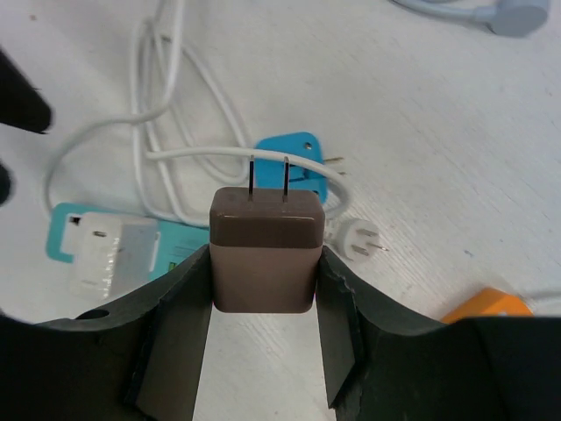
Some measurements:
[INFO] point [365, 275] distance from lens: 11 inches.
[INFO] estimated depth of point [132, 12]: 13 inches.
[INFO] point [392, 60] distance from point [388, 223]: 5 inches.
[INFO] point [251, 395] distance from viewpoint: 11 inches.
